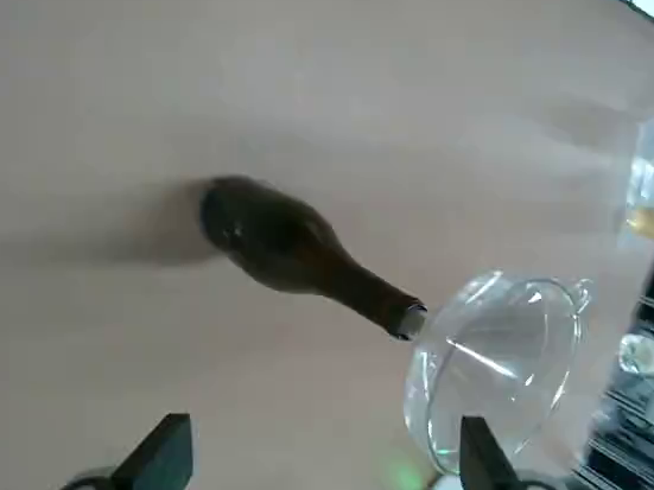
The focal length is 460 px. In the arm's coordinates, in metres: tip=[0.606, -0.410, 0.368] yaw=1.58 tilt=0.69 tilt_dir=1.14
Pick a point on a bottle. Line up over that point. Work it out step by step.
Bottle: pixel (273, 234)
Where the gripper would land: (115, 203)
Error right in the image ≈ 0.095 m
Error up in the image ≈ -0.012 m
Image right, in the arm's axes = (cos(yaw), sin(yaw)) = (cos(1.58), sin(1.58)) = (-0.009, 1.000)
Image up, in the arm's axes = (-sin(yaw), cos(yaw)) = (-1.000, -0.009)
Move = error right × image right + error up × image up = 0.095 × (-0.009, 1.000) + (-0.012) × (-1.000, -0.009) = (0.011, 0.095) m
Target = tip + move = (0.606, -0.410) + (0.011, 0.095) = (0.617, -0.315) m
Length of the move = √(0.011² + 0.095²) = 0.096 m
Lined up already (within 0.02 m)? 0.096 ≥ 0.02, so no
